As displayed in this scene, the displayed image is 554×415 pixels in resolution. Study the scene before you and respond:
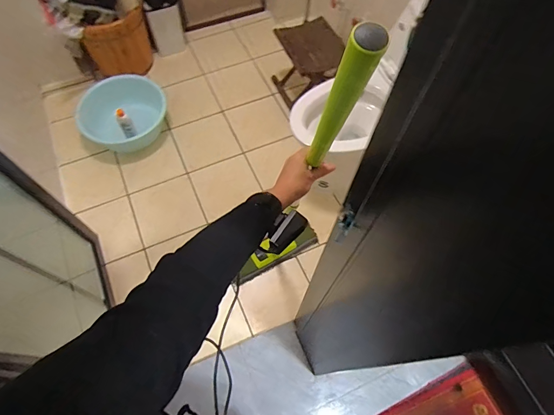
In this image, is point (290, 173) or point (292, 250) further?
point (292, 250)

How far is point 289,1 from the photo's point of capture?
6.701 feet

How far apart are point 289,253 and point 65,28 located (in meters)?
1.40

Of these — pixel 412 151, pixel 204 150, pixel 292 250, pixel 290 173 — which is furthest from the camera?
pixel 204 150

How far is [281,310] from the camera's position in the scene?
1522 millimetres

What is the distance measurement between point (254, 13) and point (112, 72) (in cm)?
95.1

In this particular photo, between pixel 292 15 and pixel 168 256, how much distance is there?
2.08m

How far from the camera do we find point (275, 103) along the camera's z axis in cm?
192.4

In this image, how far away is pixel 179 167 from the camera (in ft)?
5.54

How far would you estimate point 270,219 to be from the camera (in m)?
0.53

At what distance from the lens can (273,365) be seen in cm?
133.1

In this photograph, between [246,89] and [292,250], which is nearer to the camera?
[292,250]

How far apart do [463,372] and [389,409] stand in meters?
0.30

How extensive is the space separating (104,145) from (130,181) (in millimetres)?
205

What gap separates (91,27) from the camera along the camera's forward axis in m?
1.53

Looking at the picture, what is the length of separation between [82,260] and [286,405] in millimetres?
991

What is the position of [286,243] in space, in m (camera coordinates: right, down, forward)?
(0.013, 0.056, 0.547)

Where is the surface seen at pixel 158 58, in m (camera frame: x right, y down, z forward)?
(-0.668, -0.839, 1.965)

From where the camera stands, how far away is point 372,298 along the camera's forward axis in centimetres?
135.3

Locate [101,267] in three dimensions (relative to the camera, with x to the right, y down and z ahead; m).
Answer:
(-0.730, 0.250, 1.430)

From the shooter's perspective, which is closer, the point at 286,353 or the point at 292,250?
the point at 286,353

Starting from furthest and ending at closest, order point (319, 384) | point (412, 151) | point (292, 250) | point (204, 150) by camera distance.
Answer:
point (204, 150) > point (292, 250) > point (319, 384) > point (412, 151)

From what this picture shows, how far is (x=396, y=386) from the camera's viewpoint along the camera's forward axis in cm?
132.1
